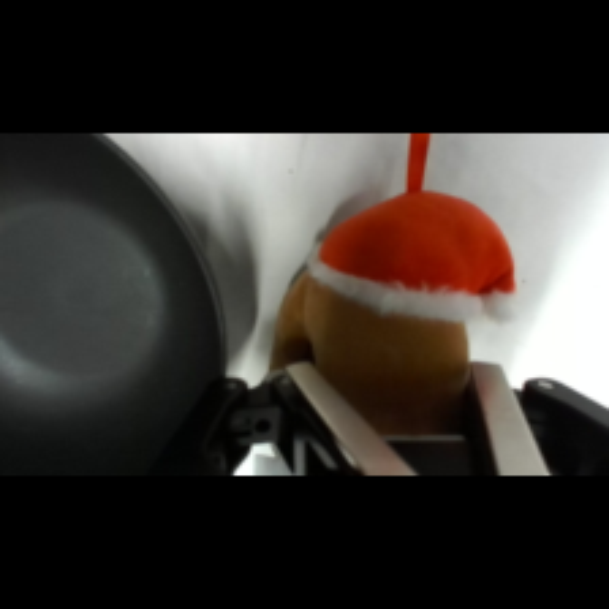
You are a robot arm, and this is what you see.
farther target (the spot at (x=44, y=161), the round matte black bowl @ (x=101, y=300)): The round matte black bowl @ (x=101, y=300).
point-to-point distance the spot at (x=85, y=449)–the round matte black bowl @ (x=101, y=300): 0.076 m.
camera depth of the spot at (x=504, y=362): 0.181 m.
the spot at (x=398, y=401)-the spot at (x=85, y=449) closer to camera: The spot at (x=398, y=401).
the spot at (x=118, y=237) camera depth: 0.156 m.
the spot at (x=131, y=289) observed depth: 0.163 m.
